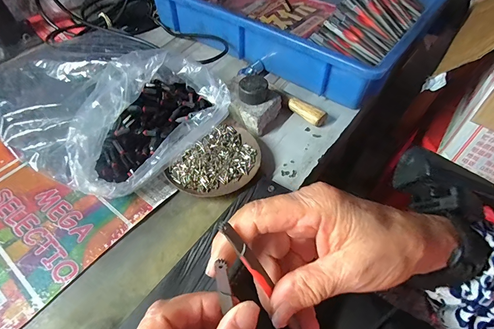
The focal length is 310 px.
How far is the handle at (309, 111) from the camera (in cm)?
41.9
